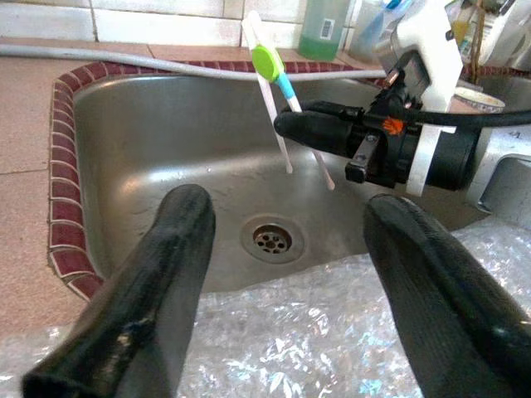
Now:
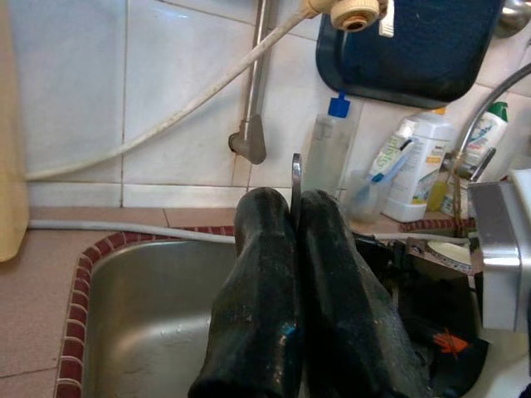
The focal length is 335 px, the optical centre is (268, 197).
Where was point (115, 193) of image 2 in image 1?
[86, 23]
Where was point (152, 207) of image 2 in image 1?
[133, 43]
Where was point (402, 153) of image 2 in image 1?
out of view
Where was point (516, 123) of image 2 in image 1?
out of view
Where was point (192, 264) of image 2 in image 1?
[187, 104]
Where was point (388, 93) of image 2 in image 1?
out of view
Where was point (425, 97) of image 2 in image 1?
out of view
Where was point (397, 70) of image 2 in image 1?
out of view
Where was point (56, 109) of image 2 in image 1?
out of view
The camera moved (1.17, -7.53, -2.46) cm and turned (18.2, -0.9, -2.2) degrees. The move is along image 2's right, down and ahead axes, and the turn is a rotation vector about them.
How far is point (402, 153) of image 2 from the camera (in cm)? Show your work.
Match in image 1: out of view, so can't triangulate
Depth by eye ~ 57.1 cm
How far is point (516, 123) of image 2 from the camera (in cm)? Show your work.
Match in image 1: out of view, so can't triangulate
Depth by eye ~ 72.2 cm
